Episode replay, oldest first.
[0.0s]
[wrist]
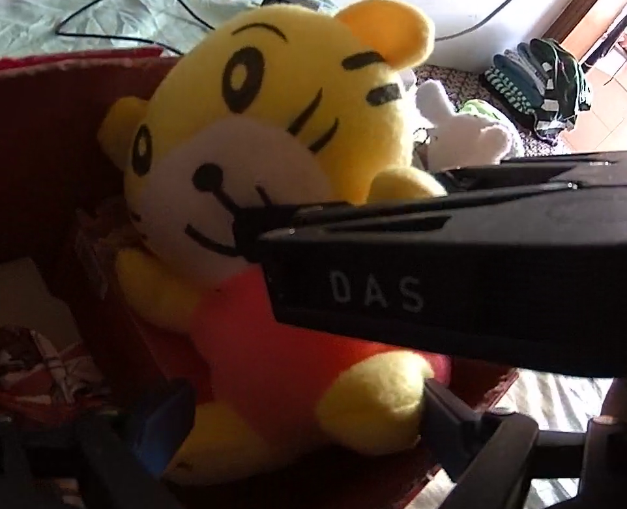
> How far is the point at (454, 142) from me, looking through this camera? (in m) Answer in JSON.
{"result_m": 0.360}
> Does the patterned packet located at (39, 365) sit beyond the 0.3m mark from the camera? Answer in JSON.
{"result": false}
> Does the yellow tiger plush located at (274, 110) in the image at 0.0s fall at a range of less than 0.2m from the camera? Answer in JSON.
{"result": true}
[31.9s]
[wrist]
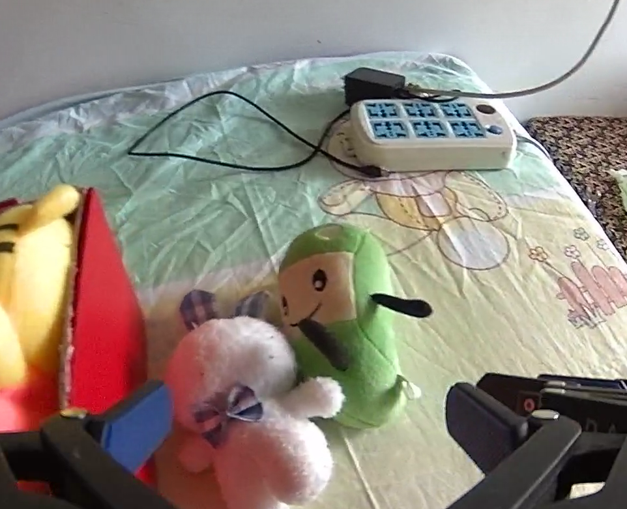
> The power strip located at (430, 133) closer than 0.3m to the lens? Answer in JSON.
{"result": false}
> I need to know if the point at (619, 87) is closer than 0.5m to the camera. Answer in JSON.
{"result": false}
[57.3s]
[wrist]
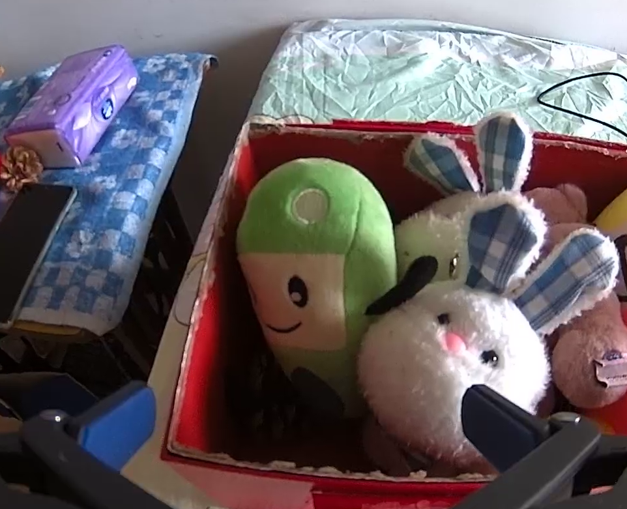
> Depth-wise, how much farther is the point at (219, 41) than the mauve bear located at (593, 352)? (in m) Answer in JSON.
{"result_m": 0.495}
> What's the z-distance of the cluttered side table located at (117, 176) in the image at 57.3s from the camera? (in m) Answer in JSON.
{"result_m": 0.468}
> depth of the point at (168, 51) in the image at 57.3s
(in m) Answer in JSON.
{"result_m": 0.695}
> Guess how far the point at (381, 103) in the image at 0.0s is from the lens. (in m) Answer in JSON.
{"result_m": 0.144}
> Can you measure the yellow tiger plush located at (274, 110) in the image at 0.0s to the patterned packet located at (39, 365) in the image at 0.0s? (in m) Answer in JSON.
{"result_m": 0.140}
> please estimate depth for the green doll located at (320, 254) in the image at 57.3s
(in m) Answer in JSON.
{"result_m": 0.205}
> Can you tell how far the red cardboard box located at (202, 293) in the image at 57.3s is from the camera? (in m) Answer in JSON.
{"result_m": 0.204}
